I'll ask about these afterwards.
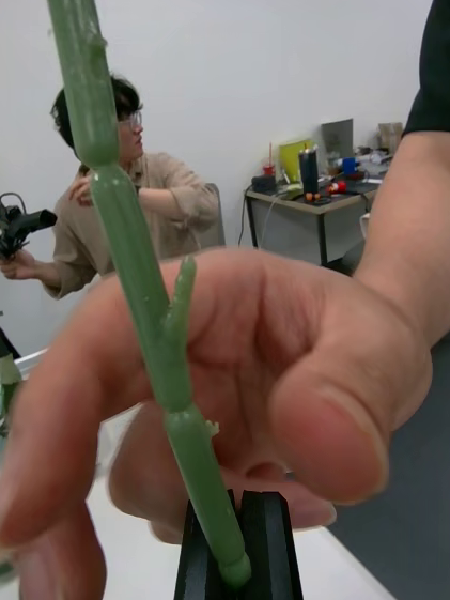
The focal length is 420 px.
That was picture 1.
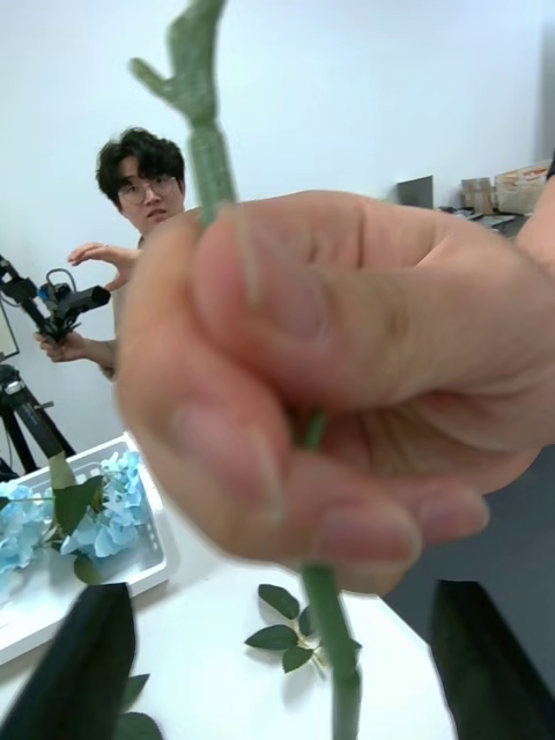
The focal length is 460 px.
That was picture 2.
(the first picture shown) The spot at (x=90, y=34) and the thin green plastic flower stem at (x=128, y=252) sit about 4cm from each other.
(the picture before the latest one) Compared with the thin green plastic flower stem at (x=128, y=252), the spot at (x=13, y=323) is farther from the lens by 212cm.
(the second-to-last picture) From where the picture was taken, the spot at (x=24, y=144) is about 186cm away.
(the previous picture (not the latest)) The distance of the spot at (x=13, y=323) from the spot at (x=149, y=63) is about 148cm.
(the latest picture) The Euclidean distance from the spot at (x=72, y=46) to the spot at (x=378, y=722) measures 213cm.
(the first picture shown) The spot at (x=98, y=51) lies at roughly 7cm from the camera.
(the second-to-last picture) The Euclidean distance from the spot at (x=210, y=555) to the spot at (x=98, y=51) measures 9cm.
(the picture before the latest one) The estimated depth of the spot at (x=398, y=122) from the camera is 264cm.
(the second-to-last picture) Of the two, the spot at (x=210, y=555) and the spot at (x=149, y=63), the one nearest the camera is the spot at (x=210, y=555).
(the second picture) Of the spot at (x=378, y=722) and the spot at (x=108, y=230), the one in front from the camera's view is the spot at (x=378, y=722).
